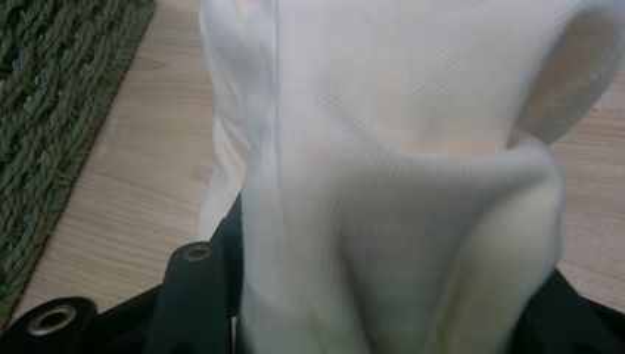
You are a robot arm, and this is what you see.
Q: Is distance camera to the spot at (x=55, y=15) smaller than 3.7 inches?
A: No
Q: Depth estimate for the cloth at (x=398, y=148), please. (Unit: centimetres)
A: Looks like 5.2 centimetres.
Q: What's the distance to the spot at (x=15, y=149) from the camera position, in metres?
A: About 0.118 metres.
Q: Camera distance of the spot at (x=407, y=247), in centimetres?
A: Close to 5.5 centimetres.
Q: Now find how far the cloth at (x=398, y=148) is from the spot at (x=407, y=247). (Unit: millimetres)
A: Best guess: 17 millimetres.
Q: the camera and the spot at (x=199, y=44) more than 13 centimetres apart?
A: Yes
